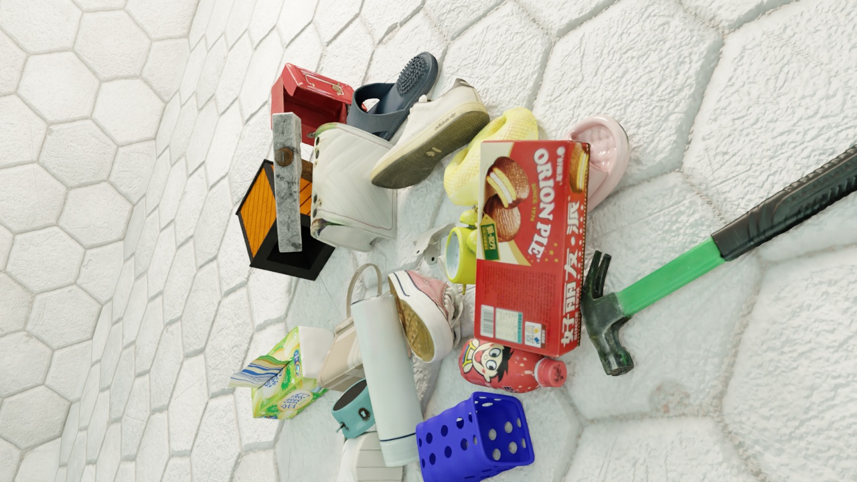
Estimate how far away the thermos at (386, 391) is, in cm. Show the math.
Edges: (371, 297), (408, 464)
Real size across the line of sight ≈ 23.9 cm
Apparent size = √((408 - 371)² + (464 - 297)²) = 171 px
Focal length ≈ 610 px
Depth = focal length · real size / apparent size = 610 · 23.9 / 171 = 85.3 cm
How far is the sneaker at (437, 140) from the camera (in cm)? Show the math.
Edges: (371, 182), (478, 93)
Real size across the line of sight ≈ 22.0 cm
Apparent size = √((478 - 371)² + (182 - 93)²) = 139 px
Depth = focal length · real size / apparent size = 610 · 22.0 / 139 = 96.5 cm
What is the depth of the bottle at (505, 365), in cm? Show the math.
Edges: (458, 357), (564, 382)
Real size across the line of sight ≈ 13.1 cm
Apparent size = √((564 - 458)² + (382 - 357)²) = 109 px
Depth = focal length · real size / apparent size = 610 · 13.1 / 109 = 73.3 cm
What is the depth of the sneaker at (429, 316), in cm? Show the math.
Edges: (410, 269), (440, 360)
Real size across the line of sight ≈ 13.3 cm
Apparent size = √((440 - 410)² + (360 - 269)²) = 96 px
Depth = focal length · real size / apparent size = 610 · 13.3 / 96 = 84.5 cm
